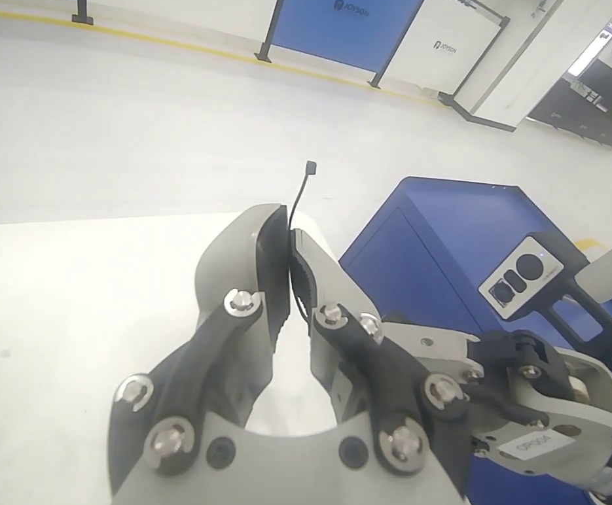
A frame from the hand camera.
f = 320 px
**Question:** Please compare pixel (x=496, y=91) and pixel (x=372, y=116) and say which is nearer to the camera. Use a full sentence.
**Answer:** Of pixel (x=496, y=91) and pixel (x=372, y=116), nearest the camera position is pixel (x=372, y=116).

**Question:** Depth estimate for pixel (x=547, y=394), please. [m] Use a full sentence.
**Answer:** The range from the camera to pixel (x=547, y=394) is 0.14m.

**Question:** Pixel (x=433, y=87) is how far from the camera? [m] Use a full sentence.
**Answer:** The scene depth at pixel (x=433, y=87) is 3.92m.

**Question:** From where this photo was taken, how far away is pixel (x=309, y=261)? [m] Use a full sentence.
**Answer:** The distance from the camera to pixel (x=309, y=261) comes out to 0.11m.

